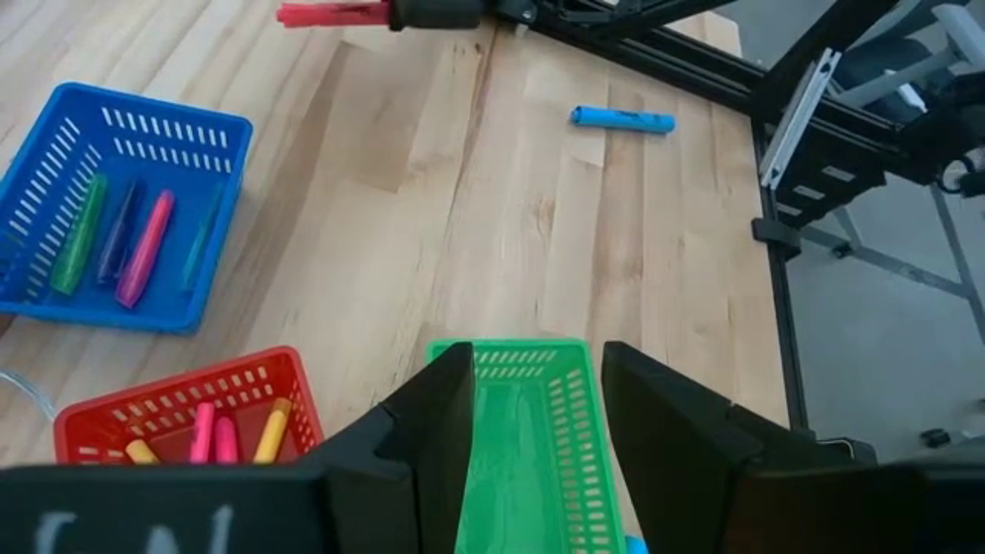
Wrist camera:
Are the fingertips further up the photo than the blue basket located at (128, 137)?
No
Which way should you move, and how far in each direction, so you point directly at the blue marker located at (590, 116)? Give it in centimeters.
Right by 8.4cm, up by 4.1cm
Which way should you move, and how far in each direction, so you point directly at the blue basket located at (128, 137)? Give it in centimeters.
Left by 26.7cm, up by 3.2cm
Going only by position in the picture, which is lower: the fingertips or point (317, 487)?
Point (317, 487)
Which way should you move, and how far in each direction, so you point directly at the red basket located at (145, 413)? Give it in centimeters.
Left by 20.3cm, down by 10.4cm
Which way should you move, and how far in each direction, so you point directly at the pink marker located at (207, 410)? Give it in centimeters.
Left by 17.7cm, down by 11.1cm
